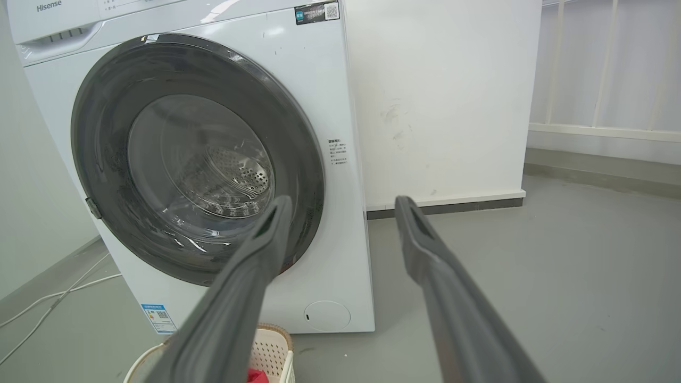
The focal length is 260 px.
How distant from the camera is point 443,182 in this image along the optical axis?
3.593 feet

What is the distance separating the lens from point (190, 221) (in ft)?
1.945

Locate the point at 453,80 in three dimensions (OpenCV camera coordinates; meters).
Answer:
(0.414, -0.390, 0.937)

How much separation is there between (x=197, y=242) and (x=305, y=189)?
0.965 ft

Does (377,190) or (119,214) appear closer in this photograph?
(119,214)

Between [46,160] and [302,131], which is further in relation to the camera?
[46,160]

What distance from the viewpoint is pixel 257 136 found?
0.476 m

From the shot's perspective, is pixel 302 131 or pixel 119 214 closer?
pixel 302 131

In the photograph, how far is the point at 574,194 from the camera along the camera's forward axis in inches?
44.35

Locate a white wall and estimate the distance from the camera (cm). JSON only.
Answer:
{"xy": [437, 96], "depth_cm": 96.3}

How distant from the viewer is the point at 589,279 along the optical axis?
0.722 m

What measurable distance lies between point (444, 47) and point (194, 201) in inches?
35.84

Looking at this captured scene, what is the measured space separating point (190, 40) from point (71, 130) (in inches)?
11.90

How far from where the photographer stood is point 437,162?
1064mm

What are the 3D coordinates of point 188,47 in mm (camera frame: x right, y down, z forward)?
(-218, -207, 382)

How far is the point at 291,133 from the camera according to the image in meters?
0.417

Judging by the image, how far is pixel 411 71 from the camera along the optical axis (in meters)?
0.937

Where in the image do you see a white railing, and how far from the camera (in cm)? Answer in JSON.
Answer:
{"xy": [600, 133], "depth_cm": 123.6}

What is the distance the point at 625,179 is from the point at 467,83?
86.6cm
